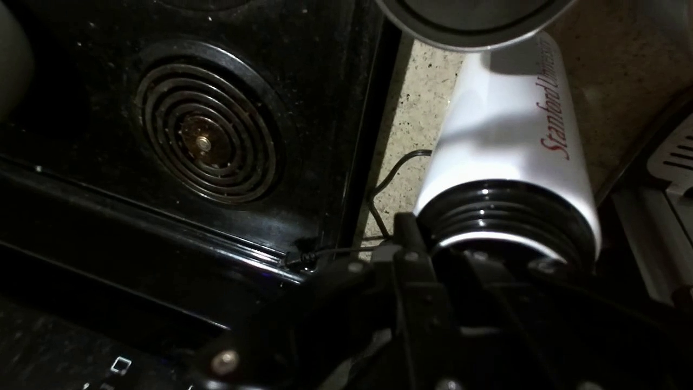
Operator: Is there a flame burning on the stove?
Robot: No, there is no flame.
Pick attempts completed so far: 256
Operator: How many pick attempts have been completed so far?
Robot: So far, 256 pick attempts have been completed.
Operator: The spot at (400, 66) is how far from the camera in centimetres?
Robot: 34.4
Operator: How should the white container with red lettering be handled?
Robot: Grip its side firmly and keep it steady.
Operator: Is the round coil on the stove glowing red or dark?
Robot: It is dark.
